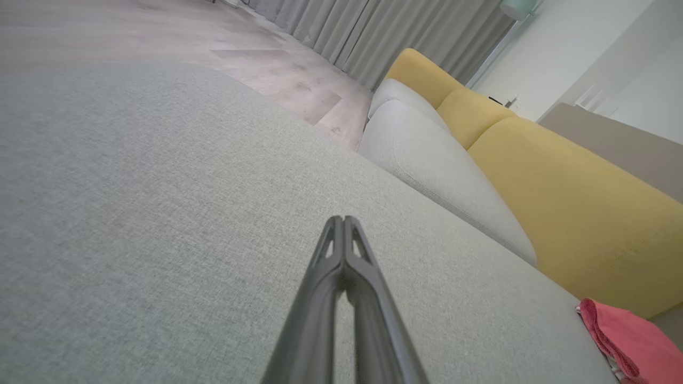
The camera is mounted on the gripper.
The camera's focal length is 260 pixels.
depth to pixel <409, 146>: 772 mm
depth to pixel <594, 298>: 666 mm
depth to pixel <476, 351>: 227 mm
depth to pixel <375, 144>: 899 mm
